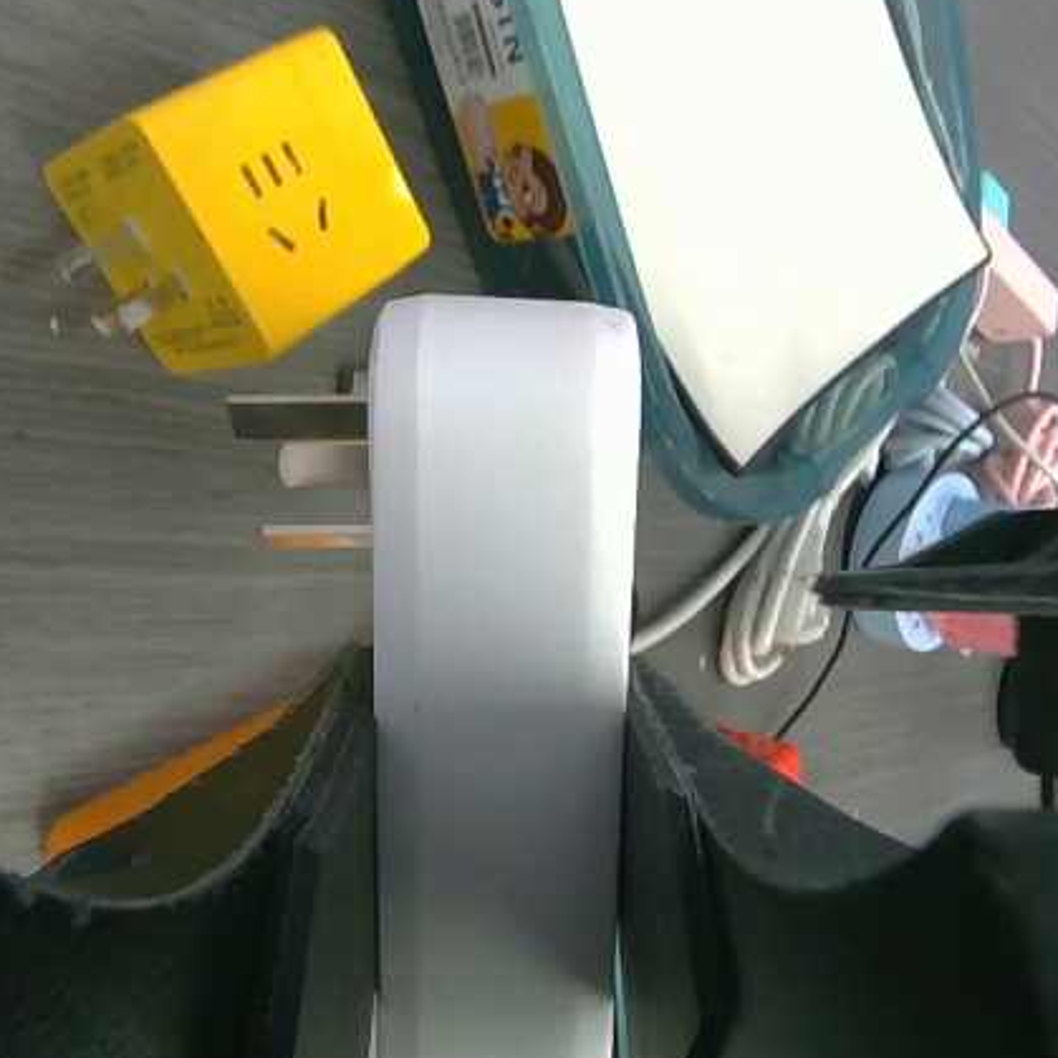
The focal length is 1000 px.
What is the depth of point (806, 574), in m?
0.45
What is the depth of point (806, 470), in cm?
34.7
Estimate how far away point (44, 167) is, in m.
0.25
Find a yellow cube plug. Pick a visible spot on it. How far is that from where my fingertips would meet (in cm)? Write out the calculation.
Where the fingertips would meet: pixel (495, 657), depth: about 14.9 cm
Yellow cube plug: pixel (238, 208), depth: about 22.1 cm
Ahead = object depth - fingertip depth = 22.1 - 14.9 = 7.2 cm
Right of the fingertips: about -5.9 cm
Down from the fingertips: about -9.1 cm
Distance = sqrt(ahead^2 + right^2 + down^2) = sqrt(7.2^2 + (-5.9)^2 + (-9.1)^2) = 13.0 cm
